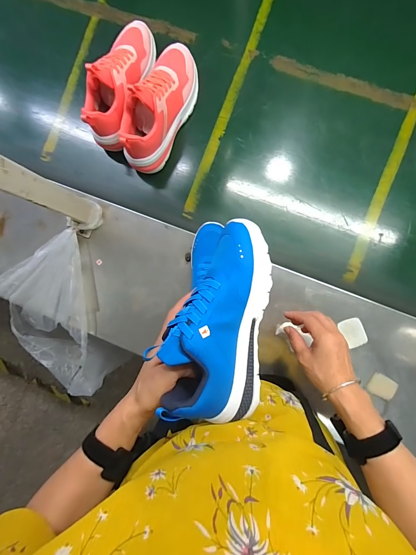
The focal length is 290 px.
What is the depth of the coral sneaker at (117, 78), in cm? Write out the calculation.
Edges: (142, 21), (96, 143)
Real size across the view ≈ 25.7 cm
Size in pixels = √((142 - 96)² + (143 - 21)²) = 130 px
Depth = focal length · real size / size in pixels = 290 · 25.7 / 130 = 57.3 cm
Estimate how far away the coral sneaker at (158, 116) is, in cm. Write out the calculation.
Edges: (187, 48), (128, 163)
Real size across the view ≈ 25.0 cm
Size in pixels = √((187 - 128)² + (163 - 48)²) = 129 px
Depth = focal length · real size / size in pixels = 290 · 25.0 / 129 = 56.2 cm
